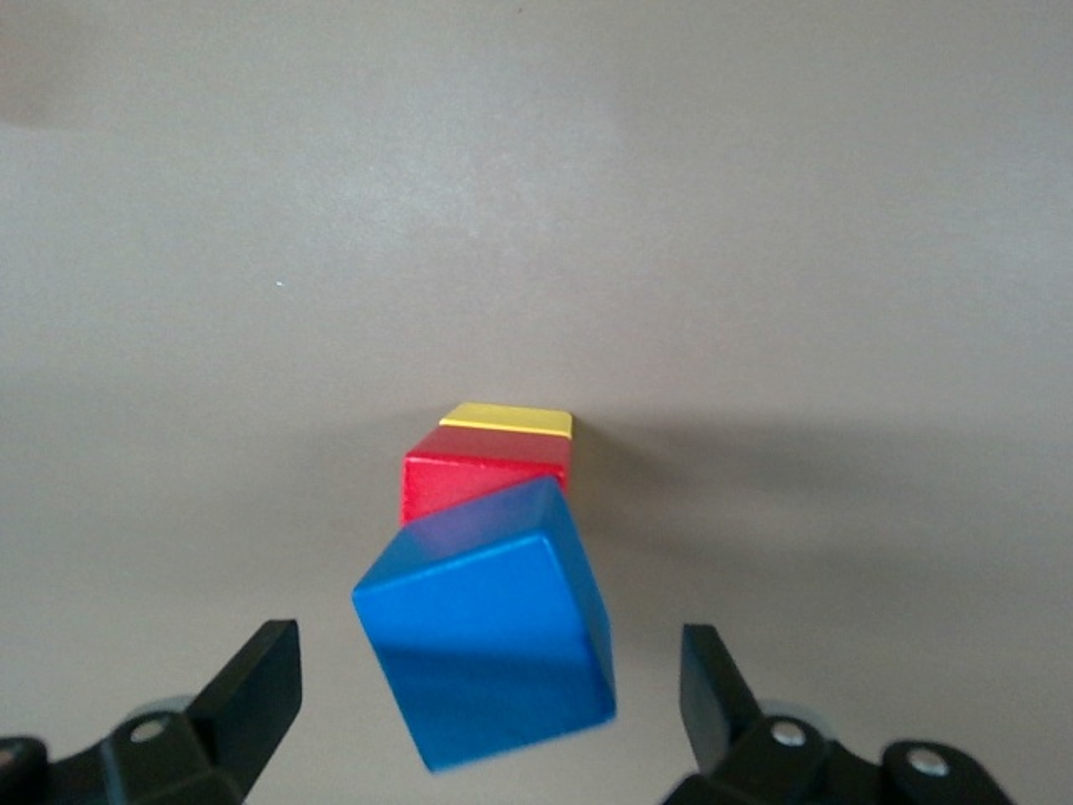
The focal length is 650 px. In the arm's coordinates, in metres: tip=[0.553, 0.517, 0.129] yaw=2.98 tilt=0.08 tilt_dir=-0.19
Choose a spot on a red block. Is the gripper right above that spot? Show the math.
Red block: at (456, 465)
Going straight down, the gripper lands at: (497, 641)
Offset right in the picture ≈ -0.015 m
Offset up in the picture ≈ 0.039 m
Picture right, in the arm's axes = (cos(yaw), sin(yaw)) = (cos(2.98), sin(2.98)) = (-0.987, 0.161)
Picture up, in the arm's axes = (-sin(yaw), cos(yaw)) = (-0.161, -0.987)
Move = offset right * picture right + offset up * picture up = -0.015 * (-0.987, 0.161) + 0.039 * (-0.161, -0.987) = (0.009, -0.041) m
Goal = tip + move = (0.553, 0.517) + (0.009, -0.041) = (0.562, 0.476) m
Distance to move = sqrt(0.009^2 + (-0.041)^2) = 0.042 m
Lined up (within 0.02 m)? 0.042 >= 0.02, so no
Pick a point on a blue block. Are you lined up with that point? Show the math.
Blue block: at (482, 612)
Going straight down, the gripper lands at: (497, 641)
Offset right in the picture ≈ -0.001 m
Offset up in the picture ≈ 0.015 m
Picture right, in the arm's axes = (cos(yaw), sin(yaw)) = (cos(2.98), sin(2.98)) = (-0.987, 0.161)
Picture up, in the arm's axes = (-sin(yaw), cos(yaw)) = (-0.161, -0.987)
Move = offset right * picture right + offset up * picture up = -0.001 * (-0.987, 0.161) + 0.015 * (-0.161, -0.987) = (-0.001, -0.015) m
Goal = tip + move = (0.553, 0.517) + (-0.001, -0.015) = (0.552, 0.502) m
Distance to move = sqrt((-0.001)^2 + (-0.015)^2) = 0.015 m
Lined up (within 0.02 m)? 0.015 < 0.02, so yes
